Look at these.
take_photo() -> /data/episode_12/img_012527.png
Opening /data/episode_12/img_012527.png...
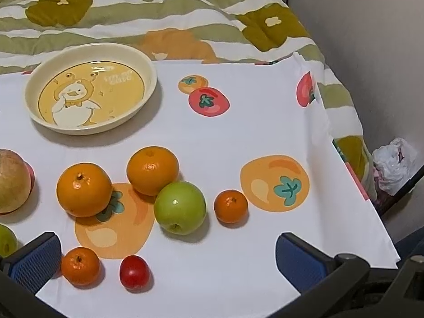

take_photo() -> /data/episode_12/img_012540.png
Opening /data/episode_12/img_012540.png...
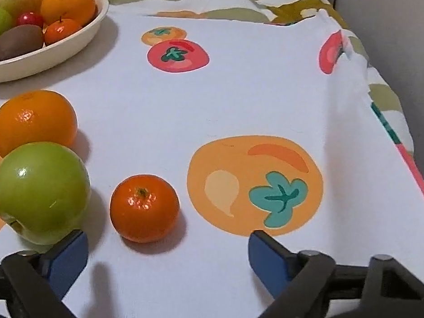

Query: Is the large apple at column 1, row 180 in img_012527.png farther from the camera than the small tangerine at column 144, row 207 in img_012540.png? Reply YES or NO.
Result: YES
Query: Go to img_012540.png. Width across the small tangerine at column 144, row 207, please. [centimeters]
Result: 3.7 cm
